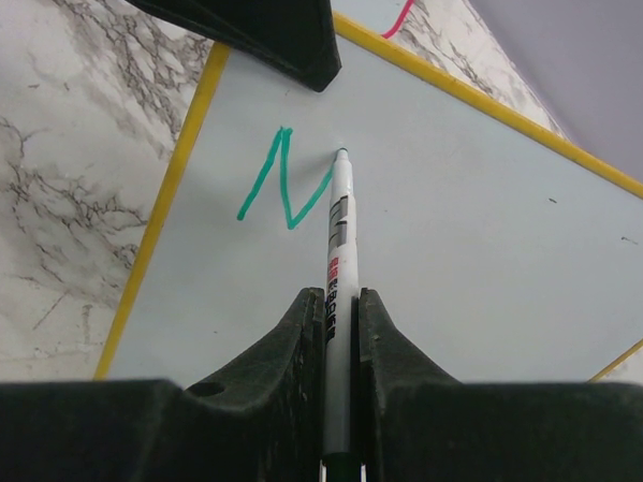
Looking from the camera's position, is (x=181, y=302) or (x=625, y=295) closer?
(x=181, y=302)

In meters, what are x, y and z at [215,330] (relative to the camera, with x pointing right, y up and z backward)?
(-0.058, -0.050, -0.264)

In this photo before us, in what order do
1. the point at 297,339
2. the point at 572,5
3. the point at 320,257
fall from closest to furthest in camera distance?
the point at 297,339
the point at 320,257
the point at 572,5

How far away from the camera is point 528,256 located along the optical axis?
10.00 inches

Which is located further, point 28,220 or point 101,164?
point 101,164

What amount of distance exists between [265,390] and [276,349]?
0.073 feet

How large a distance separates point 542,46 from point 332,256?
0.578 m

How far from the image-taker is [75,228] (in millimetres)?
336

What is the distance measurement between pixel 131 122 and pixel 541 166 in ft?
0.975

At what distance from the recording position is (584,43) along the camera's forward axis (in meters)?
0.551

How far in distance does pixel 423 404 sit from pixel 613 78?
67.6 centimetres

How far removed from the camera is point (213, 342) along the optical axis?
0.271 metres

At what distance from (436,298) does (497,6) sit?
48.9 cm

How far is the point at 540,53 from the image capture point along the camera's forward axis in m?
0.591

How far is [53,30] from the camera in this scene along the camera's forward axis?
1.160ft

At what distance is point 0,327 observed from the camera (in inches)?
12.06

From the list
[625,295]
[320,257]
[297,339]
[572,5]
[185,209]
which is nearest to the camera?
[297,339]

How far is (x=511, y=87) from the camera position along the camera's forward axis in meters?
0.596

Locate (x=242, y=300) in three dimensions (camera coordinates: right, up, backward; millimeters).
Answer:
(-42, -31, -253)

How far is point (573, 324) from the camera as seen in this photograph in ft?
0.990

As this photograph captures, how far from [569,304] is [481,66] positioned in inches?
15.49

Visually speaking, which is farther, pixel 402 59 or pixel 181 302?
pixel 181 302

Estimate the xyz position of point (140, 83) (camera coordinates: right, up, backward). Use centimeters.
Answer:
(-14.1, 12.4, -37.5)
